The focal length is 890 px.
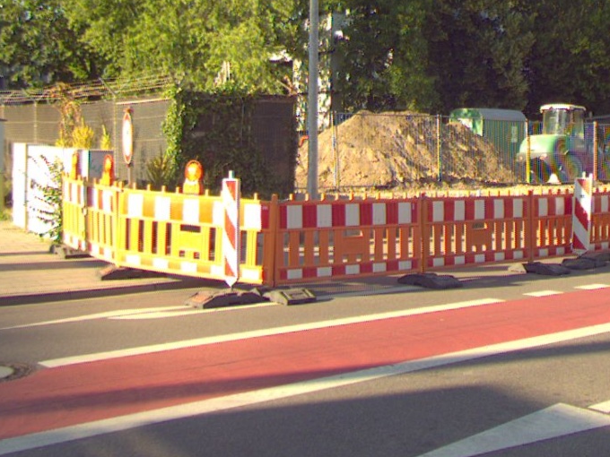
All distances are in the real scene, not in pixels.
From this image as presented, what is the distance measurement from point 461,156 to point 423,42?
21.6 metres

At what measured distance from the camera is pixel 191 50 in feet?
131

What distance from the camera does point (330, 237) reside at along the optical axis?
1469cm

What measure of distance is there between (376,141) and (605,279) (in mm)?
14020

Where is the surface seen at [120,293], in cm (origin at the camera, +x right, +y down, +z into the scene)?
(-204, 69, 1016)

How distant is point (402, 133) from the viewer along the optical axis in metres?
25.3

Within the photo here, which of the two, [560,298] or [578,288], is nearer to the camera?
[560,298]

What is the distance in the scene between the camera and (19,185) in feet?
51.3

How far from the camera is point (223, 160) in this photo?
16.1 metres

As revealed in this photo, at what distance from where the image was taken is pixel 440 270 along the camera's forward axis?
12.0 metres

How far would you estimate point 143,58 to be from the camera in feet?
144

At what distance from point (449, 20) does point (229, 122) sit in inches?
1441

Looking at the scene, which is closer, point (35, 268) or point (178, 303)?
point (178, 303)

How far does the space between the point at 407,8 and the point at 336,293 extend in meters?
37.0

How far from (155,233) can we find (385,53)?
3592cm

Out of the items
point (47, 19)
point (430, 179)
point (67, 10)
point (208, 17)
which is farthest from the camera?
point (47, 19)

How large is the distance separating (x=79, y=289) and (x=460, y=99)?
1632 inches

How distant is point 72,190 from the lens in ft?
40.2

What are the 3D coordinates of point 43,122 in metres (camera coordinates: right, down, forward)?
(-6.11, -2.41, 21.13)

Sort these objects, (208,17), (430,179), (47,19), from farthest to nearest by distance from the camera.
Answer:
1. (47,19)
2. (208,17)
3. (430,179)

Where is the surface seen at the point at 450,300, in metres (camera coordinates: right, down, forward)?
(1.55, 0.72, 9.42)

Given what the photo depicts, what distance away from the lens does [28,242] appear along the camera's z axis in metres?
13.4
